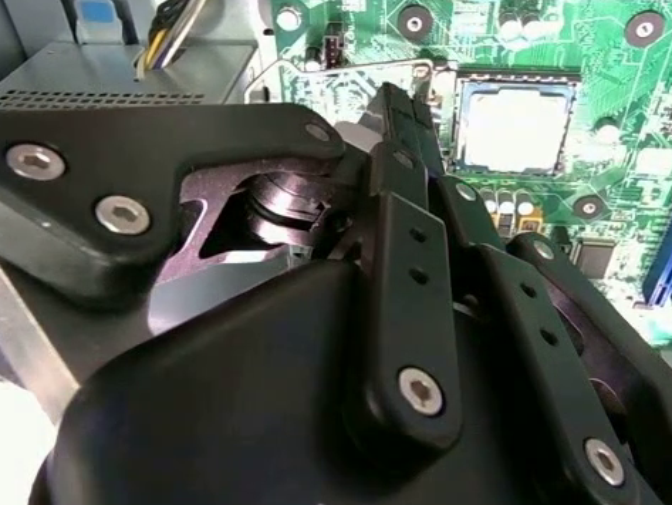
camera depth of point <365, 270>: 9.0 centimetres
point <470, 204> camera range: 13.3 centimetres
more distant of point <135, 303> / point <395, 211>: point <395, 211>
point <378, 336> depth value: 7.4 centimetres
point <235, 2>-point <391, 169> closer to camera: point <391, 169>
point <365, 270> → point <395, 211> length: 1.7 centimetres
